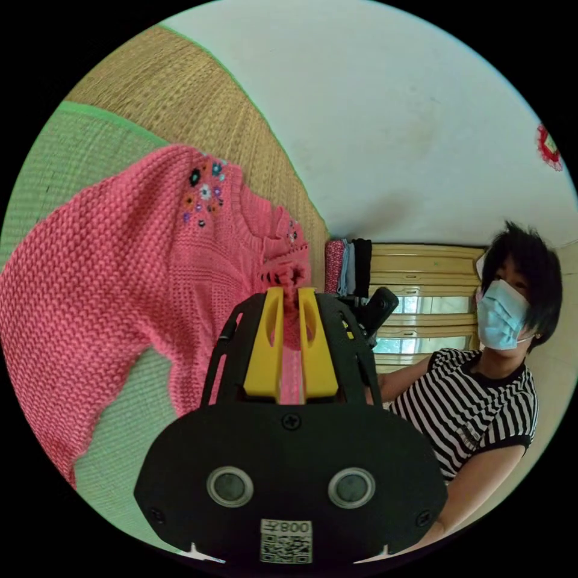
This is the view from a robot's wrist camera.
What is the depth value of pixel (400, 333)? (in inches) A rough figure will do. 61 inches.
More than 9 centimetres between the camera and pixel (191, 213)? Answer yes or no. Yes
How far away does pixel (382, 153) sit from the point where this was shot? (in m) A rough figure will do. Close to 0.45 metres.
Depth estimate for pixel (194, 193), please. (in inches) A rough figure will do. Around 7 inches.
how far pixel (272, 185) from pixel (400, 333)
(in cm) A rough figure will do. About 180 centimetres.
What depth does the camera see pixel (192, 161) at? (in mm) The depth is 155 millimetres.
